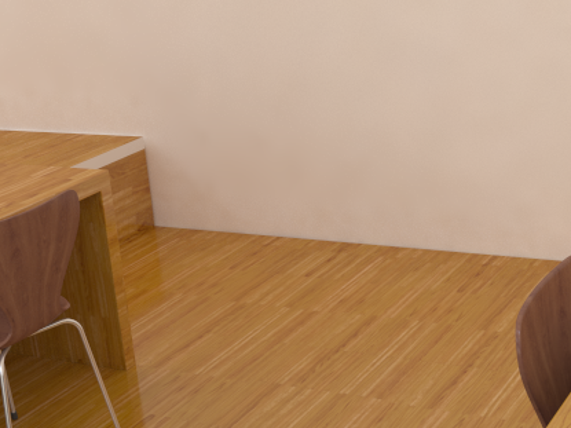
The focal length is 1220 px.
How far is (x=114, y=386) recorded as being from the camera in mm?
3535

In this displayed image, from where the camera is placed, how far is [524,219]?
169 inches

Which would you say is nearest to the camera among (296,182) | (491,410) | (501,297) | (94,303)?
(491,410)

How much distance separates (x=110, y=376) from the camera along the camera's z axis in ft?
11.8

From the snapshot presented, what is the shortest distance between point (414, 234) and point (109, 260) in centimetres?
139

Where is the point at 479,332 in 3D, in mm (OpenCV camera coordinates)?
(592, 361, 3697)

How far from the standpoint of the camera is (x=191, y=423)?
3.25 m

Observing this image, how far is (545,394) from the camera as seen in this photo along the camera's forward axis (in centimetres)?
206

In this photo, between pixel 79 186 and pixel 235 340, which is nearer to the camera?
pixel 79 186

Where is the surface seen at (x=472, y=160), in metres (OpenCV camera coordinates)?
(0.66, -0.19, 4.32)

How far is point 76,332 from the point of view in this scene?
12.1ft

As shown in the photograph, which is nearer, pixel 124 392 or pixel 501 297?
pixel 124 392

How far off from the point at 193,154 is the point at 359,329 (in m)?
1.37

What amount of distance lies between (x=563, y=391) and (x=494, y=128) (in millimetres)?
2199

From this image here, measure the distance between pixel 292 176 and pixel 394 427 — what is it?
173cm

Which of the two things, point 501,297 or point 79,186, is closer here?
point 79,186

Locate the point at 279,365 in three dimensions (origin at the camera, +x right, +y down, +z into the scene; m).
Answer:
(-0.02, 0.45, 3.58)

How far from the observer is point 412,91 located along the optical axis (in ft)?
14.3

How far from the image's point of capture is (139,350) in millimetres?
3783

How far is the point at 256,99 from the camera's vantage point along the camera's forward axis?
467cm

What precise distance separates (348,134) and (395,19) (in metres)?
0.46

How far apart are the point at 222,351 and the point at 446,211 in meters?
1.14

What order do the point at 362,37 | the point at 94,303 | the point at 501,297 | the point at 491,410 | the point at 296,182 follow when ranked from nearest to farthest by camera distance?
the point at 491,410 < the point at 94,303 < the point at 501,297 < the point at 362,37 < the point at 296,182
